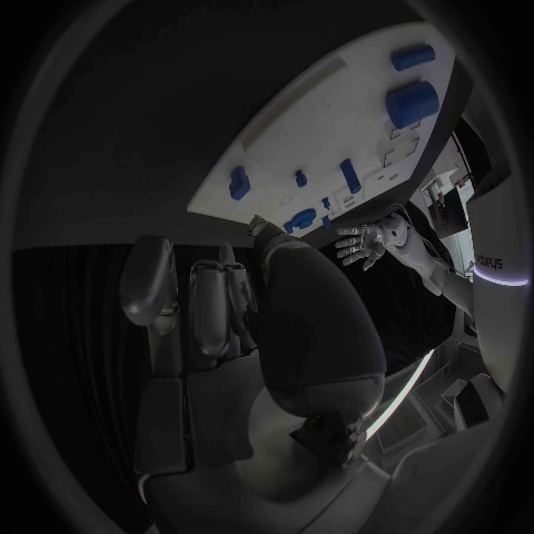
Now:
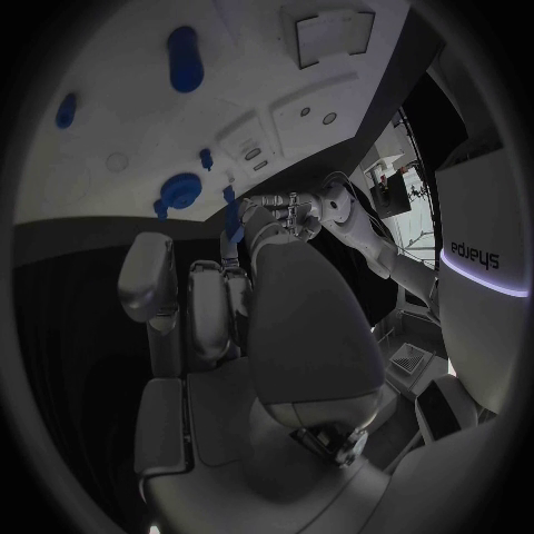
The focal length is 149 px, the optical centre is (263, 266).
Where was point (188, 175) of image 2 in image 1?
[311, 209]
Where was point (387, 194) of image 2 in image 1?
[445, 212]
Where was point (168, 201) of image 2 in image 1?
[297, 224]
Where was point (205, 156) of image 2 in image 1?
[325, 201]
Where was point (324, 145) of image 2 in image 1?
[388, 188]
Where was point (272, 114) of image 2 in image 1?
[363, 180]
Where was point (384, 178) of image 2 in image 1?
[441, 195]
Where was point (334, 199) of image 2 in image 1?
[394, 229]
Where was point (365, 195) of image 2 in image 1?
[424, 214]
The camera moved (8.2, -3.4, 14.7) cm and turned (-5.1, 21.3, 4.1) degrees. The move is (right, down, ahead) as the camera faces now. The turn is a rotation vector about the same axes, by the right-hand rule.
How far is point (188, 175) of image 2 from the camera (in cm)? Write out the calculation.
In image 1: (311, 209)
Lens distortion: too large to triangulate
Depth by eye ≈ 17.4 cm
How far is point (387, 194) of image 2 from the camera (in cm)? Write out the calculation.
In image 1: (445, 212)
Lens distortion: too large to triangulate
Depth by eye ≈ 117.7 cm
